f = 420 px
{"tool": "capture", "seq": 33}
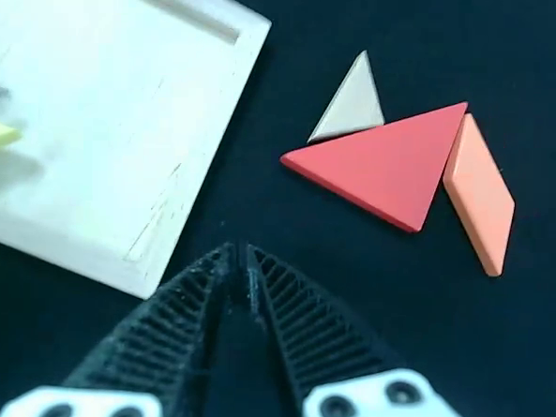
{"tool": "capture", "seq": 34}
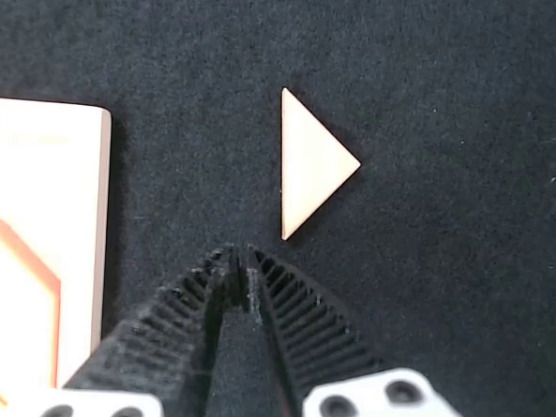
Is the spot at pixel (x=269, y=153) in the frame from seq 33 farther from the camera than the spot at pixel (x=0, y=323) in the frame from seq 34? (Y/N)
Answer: Y
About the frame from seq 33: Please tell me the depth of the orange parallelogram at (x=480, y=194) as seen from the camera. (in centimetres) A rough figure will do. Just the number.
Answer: 20
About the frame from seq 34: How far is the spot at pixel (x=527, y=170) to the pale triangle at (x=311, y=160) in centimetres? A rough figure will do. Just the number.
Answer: 8
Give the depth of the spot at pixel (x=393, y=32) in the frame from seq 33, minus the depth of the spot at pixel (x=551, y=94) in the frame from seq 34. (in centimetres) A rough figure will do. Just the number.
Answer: 6
